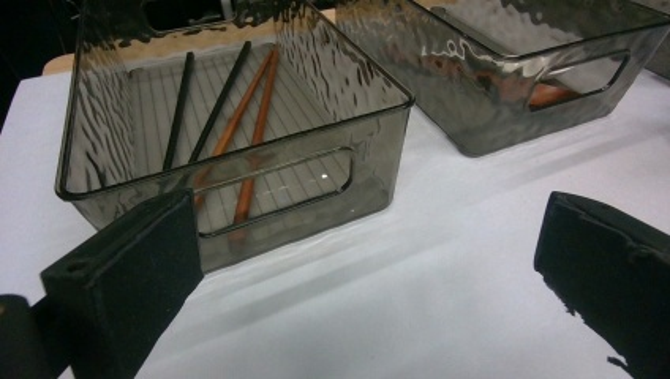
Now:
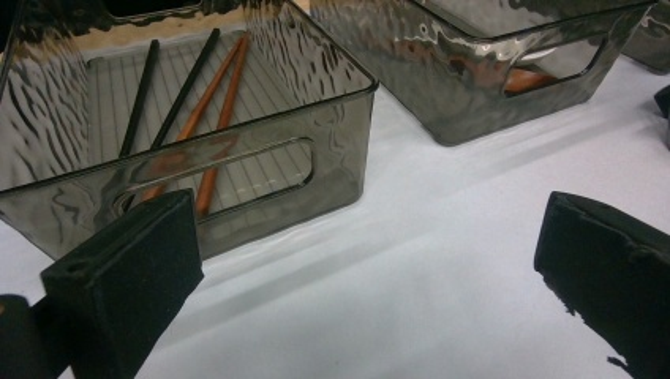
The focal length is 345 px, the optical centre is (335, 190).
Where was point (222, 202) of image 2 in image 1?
[261, 207]
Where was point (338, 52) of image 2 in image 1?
[375, 69]
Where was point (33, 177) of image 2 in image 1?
[100, 179]
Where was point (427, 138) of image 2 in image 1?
[452, 149]
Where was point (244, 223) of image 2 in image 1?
[284, 225]
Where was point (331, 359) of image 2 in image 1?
[366, 354]
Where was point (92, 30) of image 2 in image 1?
[133, 43]
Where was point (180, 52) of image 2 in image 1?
[215, 64]
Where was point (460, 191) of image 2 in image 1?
[485, 200]
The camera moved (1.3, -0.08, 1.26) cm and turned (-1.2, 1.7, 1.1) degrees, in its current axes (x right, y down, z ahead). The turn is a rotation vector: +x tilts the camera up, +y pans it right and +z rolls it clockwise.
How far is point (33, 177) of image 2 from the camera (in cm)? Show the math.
Same point in image 1: (100, 179)
Lens distortion: small
With the camera's turn undone = (100, 179) rotated by (1.2, -1.7, -1.1) degrees = (84, 176)
Parallax in x = 84 - 33 = 51 px
Pixels from centre = 84 - 335 = -251 px
Depth = (focal length * move right - pixels from centre * move ahead) / parallax = (345 * 1.3 - (-251) * 1.26) / 51 = (448.5 - (-316.26)) / 51 = 764.76 / 51 = 15.0 cm
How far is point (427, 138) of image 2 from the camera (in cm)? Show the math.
Same point in image 1: (452, 149)
Lens distortion: small
With the camera's turn undone = (452, 149) rotated by (1.2, -1.7, -1.1) degrees = (440, 140)
Parallax in x = 440 - 427 = 13 px
Pixels from centre = 440 - 335 = 105 px
Depth = (focal length * move right - pixels from centre * move ahead) / parallax = (345 * 1.3 - 105 * 1.26) / 13 = (448.5 - 132.3) / 13 = 316.2 / 13 = 24.3 cm
